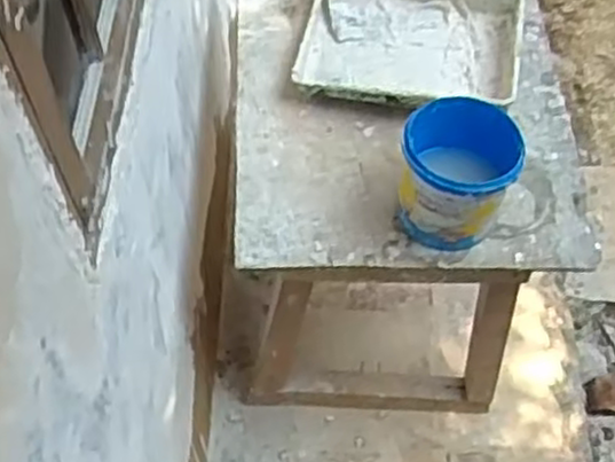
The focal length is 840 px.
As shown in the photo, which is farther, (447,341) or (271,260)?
(447,341)

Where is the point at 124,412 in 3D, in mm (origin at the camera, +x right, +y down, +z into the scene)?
(-221, 219, 1012)

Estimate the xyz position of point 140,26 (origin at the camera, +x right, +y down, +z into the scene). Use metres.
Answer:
(-0.217, -0.265, 1.119)

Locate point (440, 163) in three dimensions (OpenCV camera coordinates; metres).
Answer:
(0.181, -0.092, 1.144)

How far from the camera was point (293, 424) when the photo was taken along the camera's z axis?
5.254ft

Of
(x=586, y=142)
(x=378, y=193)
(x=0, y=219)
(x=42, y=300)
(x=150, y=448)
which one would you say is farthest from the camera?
(x=586, y=142)

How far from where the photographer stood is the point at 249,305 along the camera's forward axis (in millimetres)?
1750

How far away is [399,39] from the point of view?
1454 mm

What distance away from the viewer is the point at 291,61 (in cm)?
146.0

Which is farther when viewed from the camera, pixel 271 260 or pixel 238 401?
pixel 238 401

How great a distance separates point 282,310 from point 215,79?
1.792 ft

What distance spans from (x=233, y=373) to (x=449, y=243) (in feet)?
2.13

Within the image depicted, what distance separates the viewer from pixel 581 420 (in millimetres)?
1655

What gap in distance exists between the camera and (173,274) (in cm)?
128.2

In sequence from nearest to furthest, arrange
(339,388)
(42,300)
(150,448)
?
(42,300) < (150,448) < (339,388)

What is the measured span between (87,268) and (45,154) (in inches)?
6.22

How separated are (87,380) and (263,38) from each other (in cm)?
80.6

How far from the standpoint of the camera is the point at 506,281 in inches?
51.49

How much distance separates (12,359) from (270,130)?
747mm

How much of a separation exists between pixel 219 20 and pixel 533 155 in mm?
736

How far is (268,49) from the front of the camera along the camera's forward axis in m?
1.47

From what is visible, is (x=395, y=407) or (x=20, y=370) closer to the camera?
(x=20, y=370)

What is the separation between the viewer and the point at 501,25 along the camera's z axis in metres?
1.46
